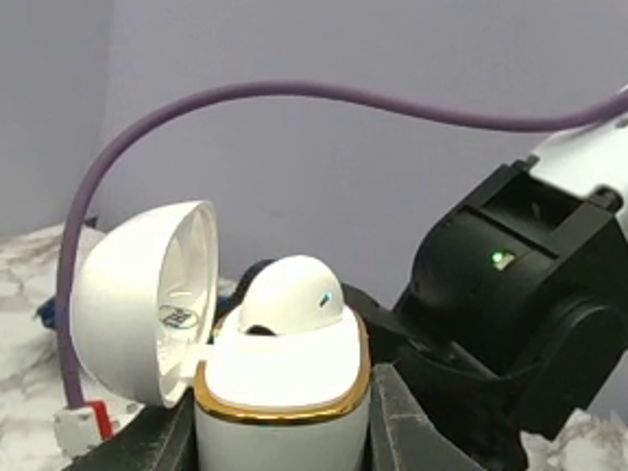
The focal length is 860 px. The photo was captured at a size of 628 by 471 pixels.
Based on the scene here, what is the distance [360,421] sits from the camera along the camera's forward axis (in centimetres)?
10.9

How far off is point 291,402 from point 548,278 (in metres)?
0.203

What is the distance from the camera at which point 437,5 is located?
820 millimetres

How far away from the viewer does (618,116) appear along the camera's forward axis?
0.329 m

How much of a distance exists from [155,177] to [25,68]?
0.650ft

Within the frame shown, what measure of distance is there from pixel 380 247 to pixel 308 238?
8.8cm

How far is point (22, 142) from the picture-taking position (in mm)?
959

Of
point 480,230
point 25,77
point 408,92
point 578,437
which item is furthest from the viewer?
point 25,77

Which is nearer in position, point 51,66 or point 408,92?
point 408,92

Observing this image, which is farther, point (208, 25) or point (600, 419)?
point (208, 25)

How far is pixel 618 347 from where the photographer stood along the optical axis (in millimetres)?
299

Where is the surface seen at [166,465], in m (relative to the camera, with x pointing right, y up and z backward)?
(-0.017, -0.026, -0.097)

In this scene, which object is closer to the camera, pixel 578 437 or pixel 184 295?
pixel 184 295

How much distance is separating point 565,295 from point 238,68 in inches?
27.74

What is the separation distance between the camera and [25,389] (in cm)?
67.6

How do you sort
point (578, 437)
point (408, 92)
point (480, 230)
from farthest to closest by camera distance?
point (408, 92) > point (578, 437) > point (480, 230)

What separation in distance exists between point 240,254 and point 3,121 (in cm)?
29.7

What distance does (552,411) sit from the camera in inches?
11.77

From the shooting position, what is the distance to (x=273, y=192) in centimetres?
96.0

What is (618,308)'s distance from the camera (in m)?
0.307

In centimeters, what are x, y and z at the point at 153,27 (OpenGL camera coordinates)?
(-18.4, 23.8, -99.5)

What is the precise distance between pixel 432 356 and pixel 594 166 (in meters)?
0.092

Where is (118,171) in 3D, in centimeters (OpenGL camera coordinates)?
(-24.3, 7.9, -107.3)
